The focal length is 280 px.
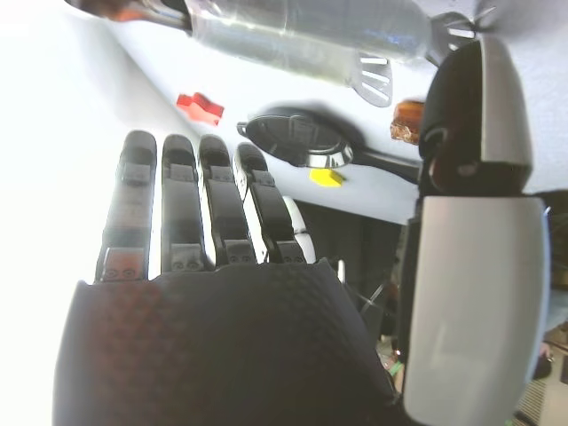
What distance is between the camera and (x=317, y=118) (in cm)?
37.2

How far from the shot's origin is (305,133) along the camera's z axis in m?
0.396

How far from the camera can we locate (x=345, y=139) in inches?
15.33

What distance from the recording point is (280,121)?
391 millimetres

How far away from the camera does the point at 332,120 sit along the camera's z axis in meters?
0.368

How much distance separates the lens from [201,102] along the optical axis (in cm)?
41.9

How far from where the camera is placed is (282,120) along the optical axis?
15.23 inches

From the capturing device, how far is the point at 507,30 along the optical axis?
0.594 ft

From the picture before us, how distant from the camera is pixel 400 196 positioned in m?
0.583
